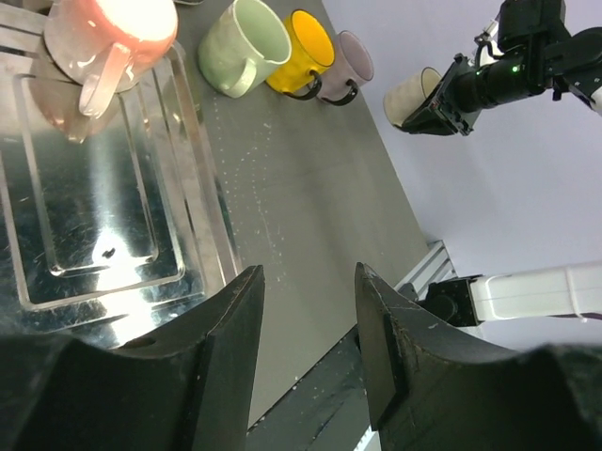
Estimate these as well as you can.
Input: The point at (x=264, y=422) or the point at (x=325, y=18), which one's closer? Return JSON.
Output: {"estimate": "point at (x=264, y=422)"}
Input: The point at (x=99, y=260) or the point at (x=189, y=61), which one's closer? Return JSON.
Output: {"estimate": "point at (x=99, y=260)"}
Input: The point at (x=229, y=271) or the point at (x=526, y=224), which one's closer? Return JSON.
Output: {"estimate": "point at (x=229, y=271)"}
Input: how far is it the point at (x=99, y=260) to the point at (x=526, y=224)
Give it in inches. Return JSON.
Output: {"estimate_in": 28.5}
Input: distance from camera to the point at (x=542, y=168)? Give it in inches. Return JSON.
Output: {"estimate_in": 26.2}
